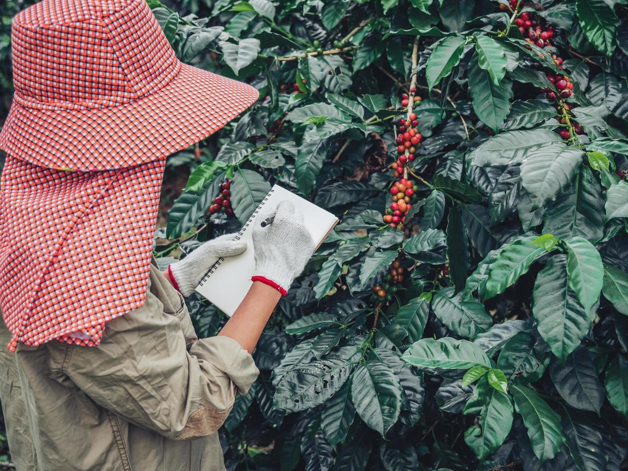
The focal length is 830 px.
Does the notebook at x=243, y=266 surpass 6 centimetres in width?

Yes

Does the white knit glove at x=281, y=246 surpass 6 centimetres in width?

Yes

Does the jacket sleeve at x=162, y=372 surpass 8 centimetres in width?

Yes

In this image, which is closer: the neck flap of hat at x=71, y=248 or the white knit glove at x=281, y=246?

The neck flap of hat

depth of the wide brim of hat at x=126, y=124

112.1 centimetres

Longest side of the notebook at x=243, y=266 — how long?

23.3 centimetres

